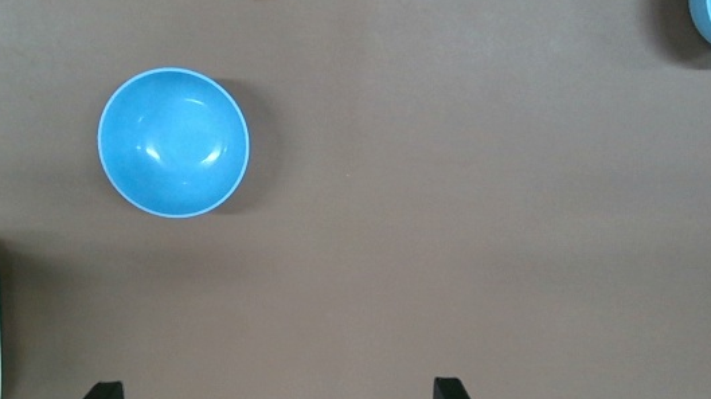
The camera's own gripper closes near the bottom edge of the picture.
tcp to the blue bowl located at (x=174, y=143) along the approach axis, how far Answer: Around 35.4 cm to go.
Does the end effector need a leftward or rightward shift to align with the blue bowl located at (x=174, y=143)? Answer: Hmm, left.
